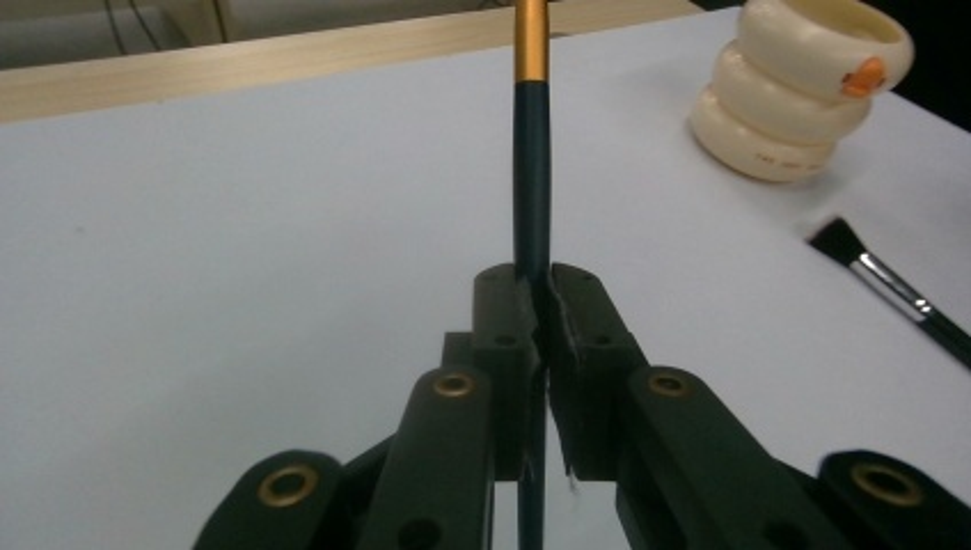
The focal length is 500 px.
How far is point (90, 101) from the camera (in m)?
0.314
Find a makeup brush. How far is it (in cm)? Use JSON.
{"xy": [837, 241], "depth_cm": 30.1}
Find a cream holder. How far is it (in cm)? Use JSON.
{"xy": [820, 51], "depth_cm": 27.9}
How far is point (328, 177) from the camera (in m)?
0.276
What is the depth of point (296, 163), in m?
0.279
